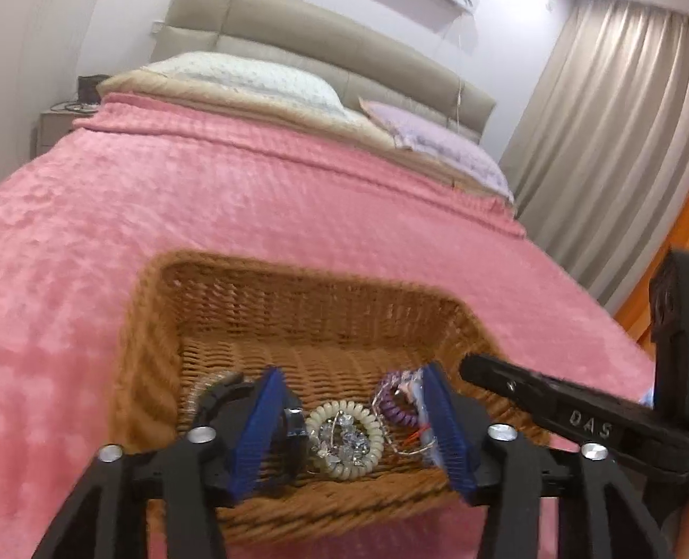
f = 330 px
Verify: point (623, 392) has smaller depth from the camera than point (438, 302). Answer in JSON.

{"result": false}

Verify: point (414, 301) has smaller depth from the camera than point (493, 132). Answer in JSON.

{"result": true}

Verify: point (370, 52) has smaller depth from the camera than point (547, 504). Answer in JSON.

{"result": false}

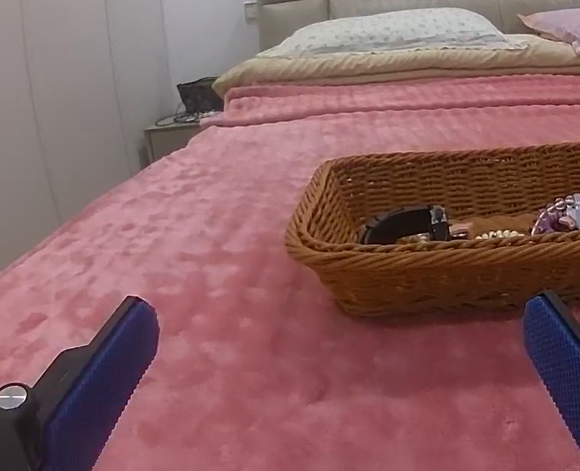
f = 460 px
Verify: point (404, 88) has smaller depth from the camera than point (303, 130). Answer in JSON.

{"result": false}

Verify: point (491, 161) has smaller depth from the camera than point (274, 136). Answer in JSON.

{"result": true}

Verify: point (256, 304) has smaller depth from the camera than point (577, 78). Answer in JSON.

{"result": true}

